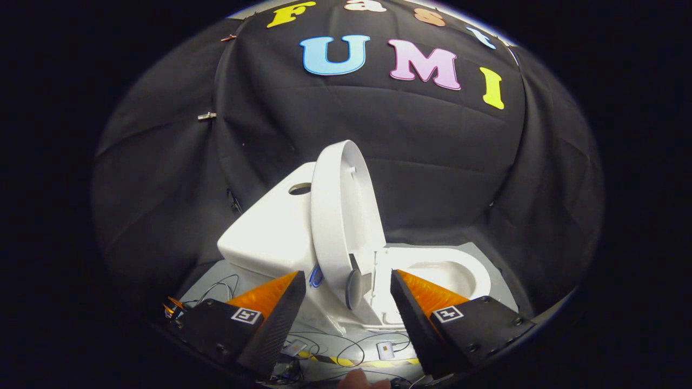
Query: i need the depth for the point at (212, 161)
I need it in mm.
Result: 710 millimetres
Query: Estimate the real-world distance between the point at (212, 161) and the point at (290, 153). I need it in mm.
Result: 452 millimetres
Query: Please compare the point at (251, 154) and the point at (453, 233) and say which is nearer to the camera.
Result: the point at (251, 154)
Query: If I drew a straight line from the point at (453, 233) to the point at (486, 250), how long would it be in mm?
Result: 316 millimetres
Query: For my depth test, please say which of the point at (486, 250) and the point at (229, 141) is the farther object.
Result: the point at (486, 250)
Query: What distance separates the point at (383, 188) from the camera in mm?
Result: 880 millimetres
Query: i need the depth for the point at (290, 153)
I need it in mm.
Result: 794 millimetres
